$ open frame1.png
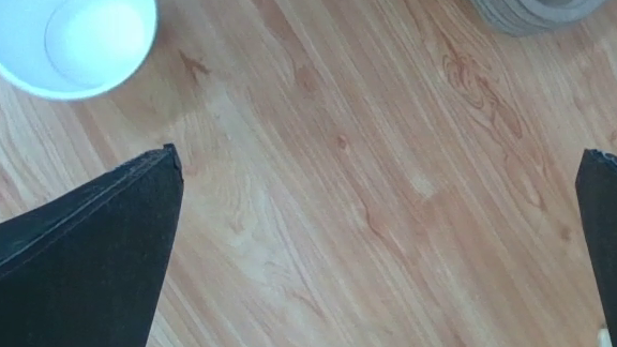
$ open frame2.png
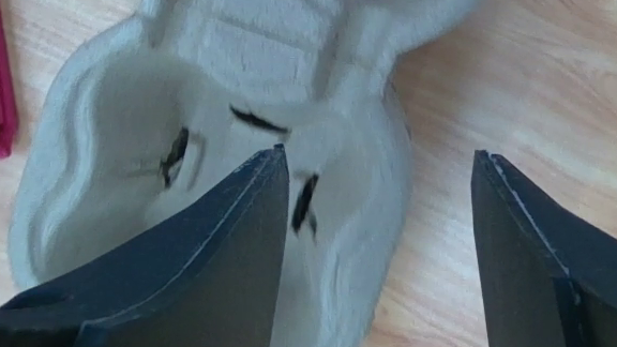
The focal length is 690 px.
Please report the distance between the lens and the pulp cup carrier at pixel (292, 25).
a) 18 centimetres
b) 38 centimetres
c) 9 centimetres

a) 18 centimetres

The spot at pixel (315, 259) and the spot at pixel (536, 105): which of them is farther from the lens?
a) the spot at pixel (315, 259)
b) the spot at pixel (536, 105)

b) the spot at pixel (536, 105)

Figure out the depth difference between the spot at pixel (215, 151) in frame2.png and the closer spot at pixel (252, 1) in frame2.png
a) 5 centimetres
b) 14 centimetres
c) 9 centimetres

a) 5 centimetres

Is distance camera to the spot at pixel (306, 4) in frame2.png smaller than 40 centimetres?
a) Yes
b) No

a) Yes

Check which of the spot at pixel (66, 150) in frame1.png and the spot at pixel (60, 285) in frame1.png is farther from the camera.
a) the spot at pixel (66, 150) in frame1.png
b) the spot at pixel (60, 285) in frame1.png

a) the spot at pixel (66, 150) in frame1.png

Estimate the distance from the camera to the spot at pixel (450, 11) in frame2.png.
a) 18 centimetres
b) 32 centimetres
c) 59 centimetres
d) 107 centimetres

a) 18 centimetres

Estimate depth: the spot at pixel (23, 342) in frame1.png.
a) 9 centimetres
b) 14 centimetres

a) 9 centimetres

